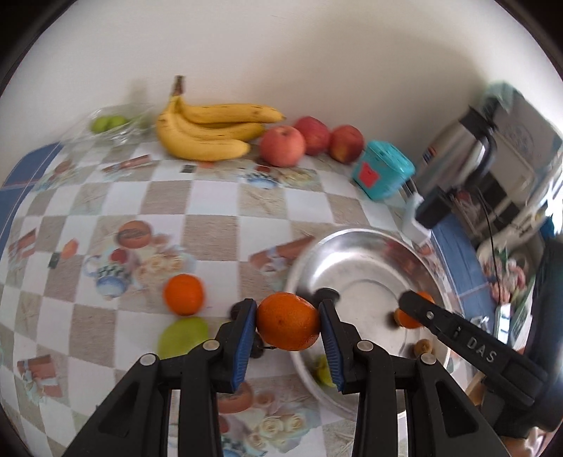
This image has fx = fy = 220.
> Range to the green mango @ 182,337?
14.8 centimetres
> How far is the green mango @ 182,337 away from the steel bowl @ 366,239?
23.9 centimetres
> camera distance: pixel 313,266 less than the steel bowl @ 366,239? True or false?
true
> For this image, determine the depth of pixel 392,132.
44.3 centimetres
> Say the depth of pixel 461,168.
32.7 centimetres
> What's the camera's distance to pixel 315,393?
14.9 centimetres
